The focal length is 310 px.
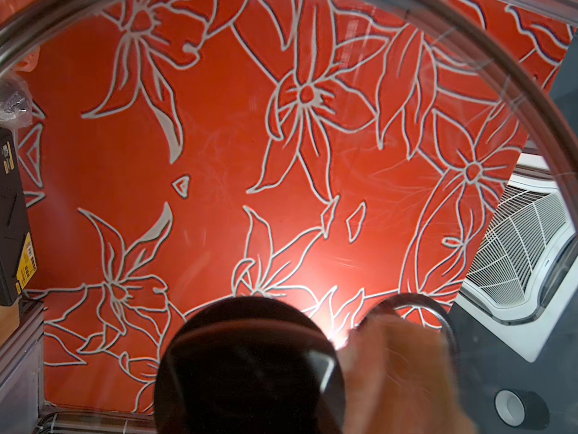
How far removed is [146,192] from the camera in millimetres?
578

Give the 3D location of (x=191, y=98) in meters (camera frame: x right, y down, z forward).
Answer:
(-0.178, -0.198, 0.548)

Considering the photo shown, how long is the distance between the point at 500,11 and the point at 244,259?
0.640 m

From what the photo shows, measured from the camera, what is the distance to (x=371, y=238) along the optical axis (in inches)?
27.62

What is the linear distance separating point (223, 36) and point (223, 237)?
1.130ft

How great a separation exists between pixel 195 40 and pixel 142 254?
15.42 inches

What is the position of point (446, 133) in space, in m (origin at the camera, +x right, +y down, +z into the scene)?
(0.305, -0.152, 0.666)

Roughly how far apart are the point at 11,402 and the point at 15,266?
0.283m

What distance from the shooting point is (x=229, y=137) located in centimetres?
58.0

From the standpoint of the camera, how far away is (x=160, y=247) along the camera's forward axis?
2.014ft

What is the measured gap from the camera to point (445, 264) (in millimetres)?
760

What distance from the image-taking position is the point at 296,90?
58.0cm

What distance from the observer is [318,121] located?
0.604 meters

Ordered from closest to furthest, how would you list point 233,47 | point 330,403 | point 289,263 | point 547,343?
point 330,403 < point 233,47 < point 289,263 < point 547,343

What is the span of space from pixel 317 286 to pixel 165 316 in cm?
34.5

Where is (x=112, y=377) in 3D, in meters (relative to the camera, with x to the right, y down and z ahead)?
(-0.418, 0.357, 0.680)

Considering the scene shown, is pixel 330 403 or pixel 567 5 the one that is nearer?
pixel 330 403

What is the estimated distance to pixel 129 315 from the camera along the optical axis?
0.643 metres

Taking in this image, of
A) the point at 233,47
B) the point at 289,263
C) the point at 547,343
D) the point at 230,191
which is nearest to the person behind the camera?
the point at 233,47

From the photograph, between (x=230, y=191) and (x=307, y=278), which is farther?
(x=307, y=278)

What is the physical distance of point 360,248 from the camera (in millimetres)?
703

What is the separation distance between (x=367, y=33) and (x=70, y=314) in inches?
30.98
